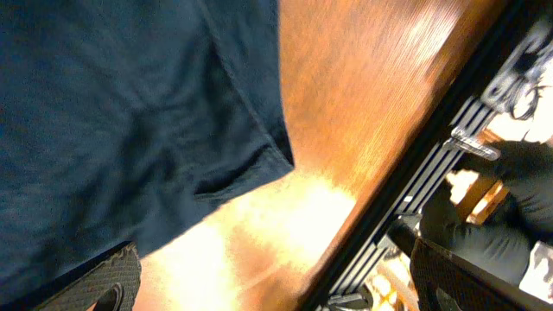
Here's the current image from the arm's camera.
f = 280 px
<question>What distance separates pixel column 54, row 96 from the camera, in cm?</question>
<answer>It's roughly 12.5 centimetres from the lens.</answer>
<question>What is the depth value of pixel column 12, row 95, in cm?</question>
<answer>Maybe 11.8 centimetres.</answer>
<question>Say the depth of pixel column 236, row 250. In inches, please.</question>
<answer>Looks like 9.4 inches.</answer>
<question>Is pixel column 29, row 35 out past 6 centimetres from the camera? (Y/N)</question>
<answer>Y</answer>
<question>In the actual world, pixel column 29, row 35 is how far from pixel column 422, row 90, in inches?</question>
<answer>It comes to 10.2 inches.</answer>
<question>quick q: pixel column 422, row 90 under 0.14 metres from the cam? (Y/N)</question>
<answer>N</answer>
